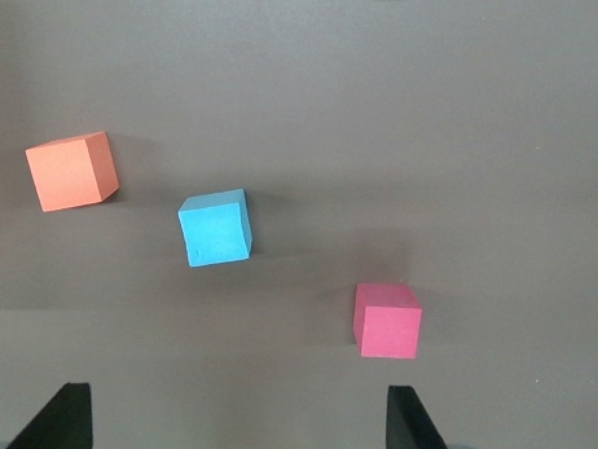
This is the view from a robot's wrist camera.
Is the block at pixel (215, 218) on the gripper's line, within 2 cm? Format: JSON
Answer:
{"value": false}
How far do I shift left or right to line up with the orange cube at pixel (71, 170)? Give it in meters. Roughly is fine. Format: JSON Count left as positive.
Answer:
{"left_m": 0.18}
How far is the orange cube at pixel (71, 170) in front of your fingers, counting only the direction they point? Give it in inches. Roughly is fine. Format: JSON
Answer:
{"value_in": 12}
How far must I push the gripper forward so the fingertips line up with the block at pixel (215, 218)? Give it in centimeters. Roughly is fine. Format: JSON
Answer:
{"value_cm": 32}
